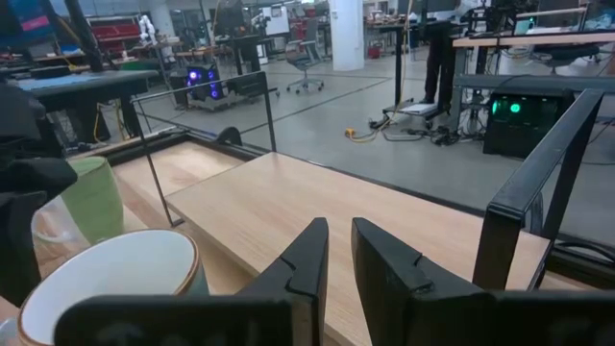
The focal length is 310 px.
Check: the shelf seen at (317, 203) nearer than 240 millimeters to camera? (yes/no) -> No.
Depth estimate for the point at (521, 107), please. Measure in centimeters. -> 221.3 centimeters.
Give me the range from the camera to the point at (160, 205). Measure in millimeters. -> 491 millimeters.
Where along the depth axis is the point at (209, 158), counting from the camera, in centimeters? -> 66.9 centimeters.
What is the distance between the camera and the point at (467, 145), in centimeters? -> 259.4 centimeters.
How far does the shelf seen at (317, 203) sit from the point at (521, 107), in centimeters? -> 243.8 centimeters.
